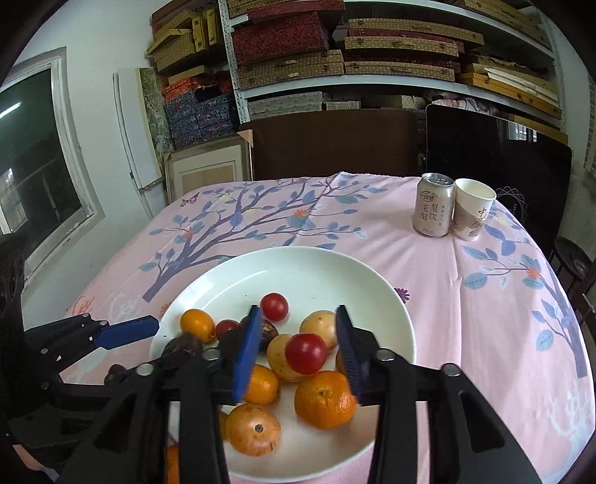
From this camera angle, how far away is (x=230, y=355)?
0.258ft

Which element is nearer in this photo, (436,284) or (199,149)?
(436,284)

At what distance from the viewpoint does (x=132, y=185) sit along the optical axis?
1091 millimetres

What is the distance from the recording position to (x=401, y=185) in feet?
1.522

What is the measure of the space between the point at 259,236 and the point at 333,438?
1.067 feet

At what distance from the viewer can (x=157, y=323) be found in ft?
0.524

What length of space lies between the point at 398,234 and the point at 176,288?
1.163 feet

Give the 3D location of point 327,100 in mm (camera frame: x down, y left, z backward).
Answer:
(-777, -143, -971)

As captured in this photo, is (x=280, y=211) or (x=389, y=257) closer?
(x=389, y=257)

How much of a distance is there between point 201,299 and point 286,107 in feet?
3.603

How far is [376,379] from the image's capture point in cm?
6.6

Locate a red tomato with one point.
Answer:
[306,353]

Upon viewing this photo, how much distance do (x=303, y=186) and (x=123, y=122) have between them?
1291mm

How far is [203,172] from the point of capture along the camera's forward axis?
3.910 feet

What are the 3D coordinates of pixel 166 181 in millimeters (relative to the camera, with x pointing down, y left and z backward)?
(-470, 865, -1264)

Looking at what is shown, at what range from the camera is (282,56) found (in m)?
0.778

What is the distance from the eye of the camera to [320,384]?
0.141 m

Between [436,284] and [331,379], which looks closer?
[331,379]
